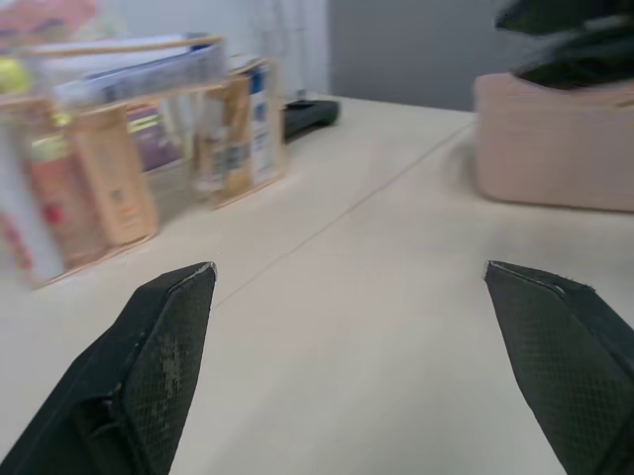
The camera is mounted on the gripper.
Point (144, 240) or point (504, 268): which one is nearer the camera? Point (504, 268).
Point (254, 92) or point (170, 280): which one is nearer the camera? Point (170, 280).
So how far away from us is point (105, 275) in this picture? ~13.0 in.
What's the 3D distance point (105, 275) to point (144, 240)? ~2.0 in.
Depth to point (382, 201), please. ~16.0 in.
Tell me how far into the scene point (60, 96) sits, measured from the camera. ~10.4 in.
